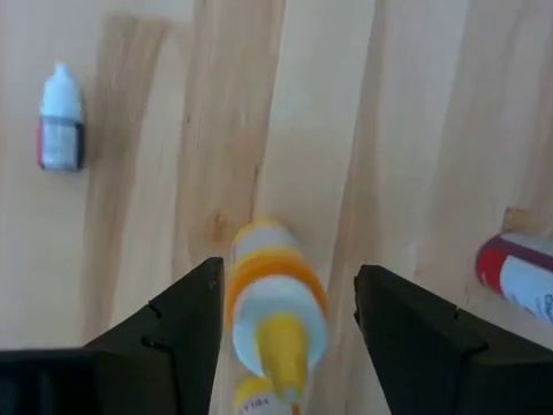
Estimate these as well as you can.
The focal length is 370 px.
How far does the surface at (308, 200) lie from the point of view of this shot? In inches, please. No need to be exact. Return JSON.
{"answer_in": 8}
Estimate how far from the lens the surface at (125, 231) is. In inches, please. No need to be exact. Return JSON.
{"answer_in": 7}
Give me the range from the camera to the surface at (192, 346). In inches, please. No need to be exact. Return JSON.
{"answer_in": 3}
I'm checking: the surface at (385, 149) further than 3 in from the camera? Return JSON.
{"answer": true}
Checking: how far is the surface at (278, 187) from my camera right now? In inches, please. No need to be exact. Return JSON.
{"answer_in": 8}
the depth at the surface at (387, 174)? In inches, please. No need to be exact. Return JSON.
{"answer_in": 8}
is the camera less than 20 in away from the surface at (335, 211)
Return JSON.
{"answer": true}
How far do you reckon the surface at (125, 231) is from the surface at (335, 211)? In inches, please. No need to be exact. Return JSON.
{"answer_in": 4}
